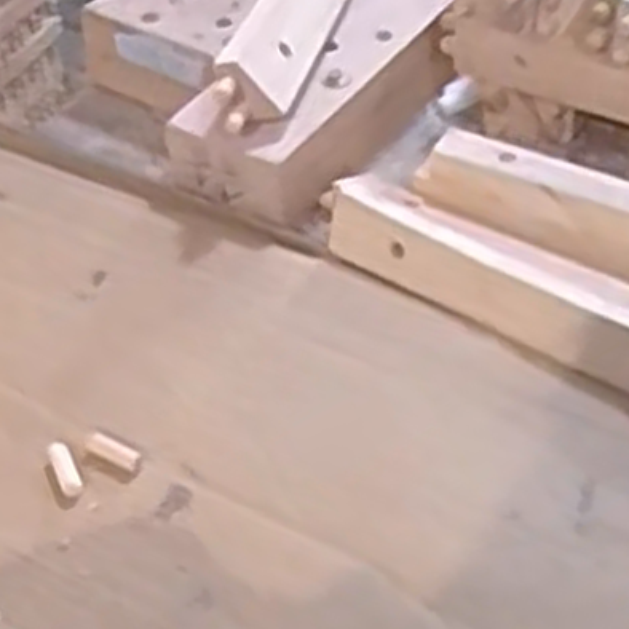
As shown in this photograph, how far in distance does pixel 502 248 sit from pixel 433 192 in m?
0.067

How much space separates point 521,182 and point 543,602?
0.258 metres

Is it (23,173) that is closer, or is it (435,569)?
(435,569)

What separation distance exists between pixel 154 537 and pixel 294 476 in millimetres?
75

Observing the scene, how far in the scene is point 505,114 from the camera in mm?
823

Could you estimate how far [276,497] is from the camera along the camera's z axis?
61.7cm

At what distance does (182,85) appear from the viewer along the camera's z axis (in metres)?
0.831

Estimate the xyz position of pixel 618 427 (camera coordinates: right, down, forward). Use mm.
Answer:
(151, 56, 637)

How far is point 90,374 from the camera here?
68.5cm

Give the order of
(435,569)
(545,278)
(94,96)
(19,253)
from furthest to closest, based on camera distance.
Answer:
(94,96) > (19,253) > (545,278) > (435,569)

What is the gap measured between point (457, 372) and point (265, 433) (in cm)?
10.4

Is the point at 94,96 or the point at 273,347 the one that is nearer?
the point at 273,347

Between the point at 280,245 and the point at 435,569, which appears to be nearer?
the point at 435,569

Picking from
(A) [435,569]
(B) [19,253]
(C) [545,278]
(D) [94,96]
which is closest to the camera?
(A) [435,569]

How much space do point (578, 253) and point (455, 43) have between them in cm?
16.8

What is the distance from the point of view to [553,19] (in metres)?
0.756

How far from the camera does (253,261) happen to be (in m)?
0.737

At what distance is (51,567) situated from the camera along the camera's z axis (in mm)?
596

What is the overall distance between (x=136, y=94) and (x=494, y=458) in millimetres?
379

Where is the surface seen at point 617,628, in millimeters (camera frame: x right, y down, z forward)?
(134, 139, 567)

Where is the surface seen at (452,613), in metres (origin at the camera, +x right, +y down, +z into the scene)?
(0.062, 0.134, 0.571)

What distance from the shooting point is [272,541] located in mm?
600

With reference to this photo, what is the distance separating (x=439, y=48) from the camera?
81.5 centimetres
